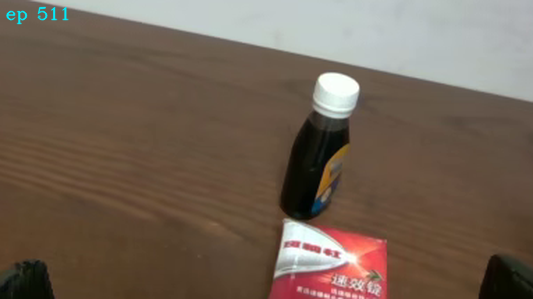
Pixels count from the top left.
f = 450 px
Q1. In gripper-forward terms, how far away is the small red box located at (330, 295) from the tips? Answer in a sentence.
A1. That'd be 11.3 cm.

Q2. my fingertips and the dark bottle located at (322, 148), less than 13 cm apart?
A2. No

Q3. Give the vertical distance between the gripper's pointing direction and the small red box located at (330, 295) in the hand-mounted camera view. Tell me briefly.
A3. Approximately 12.6 cm down.

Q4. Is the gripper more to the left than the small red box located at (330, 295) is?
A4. Yes

